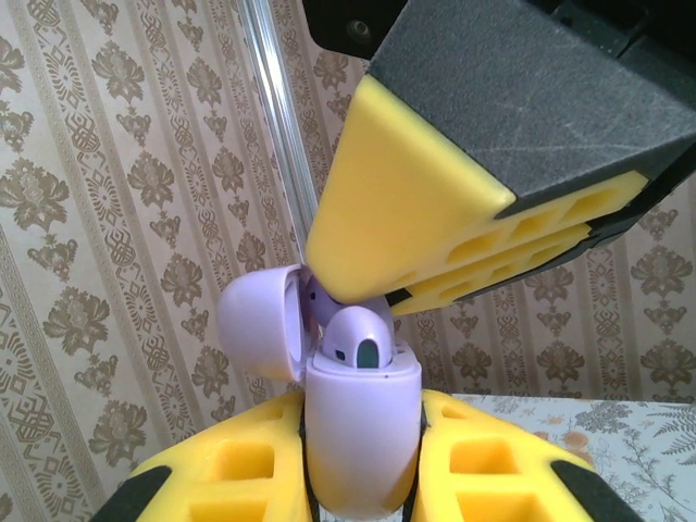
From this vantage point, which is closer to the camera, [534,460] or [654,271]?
[534,460]

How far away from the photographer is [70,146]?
0.463 meters

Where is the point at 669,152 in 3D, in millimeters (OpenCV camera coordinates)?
(50, -17, 67)

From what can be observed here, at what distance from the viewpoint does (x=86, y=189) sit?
47.3cm

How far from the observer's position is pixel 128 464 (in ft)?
1.573

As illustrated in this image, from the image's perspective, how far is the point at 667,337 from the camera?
0.586 m

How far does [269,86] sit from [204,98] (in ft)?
0.484

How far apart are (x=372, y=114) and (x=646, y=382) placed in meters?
0.721

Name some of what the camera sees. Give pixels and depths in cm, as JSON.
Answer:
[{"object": "lilac charging case", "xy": [361, 392], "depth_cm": 6.5}]

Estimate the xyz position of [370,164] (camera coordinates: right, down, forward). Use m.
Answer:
(0.003, -0.017, 0.073)

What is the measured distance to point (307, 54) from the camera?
72.8 centimetres

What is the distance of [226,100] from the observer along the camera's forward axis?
67.7 cm

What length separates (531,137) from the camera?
65 mm

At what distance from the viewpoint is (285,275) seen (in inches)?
2.93

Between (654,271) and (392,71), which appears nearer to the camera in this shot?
(392,71)

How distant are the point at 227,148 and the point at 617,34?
66.3 centimetres

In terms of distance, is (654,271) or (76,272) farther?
(654,271)

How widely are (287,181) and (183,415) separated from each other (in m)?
0.431
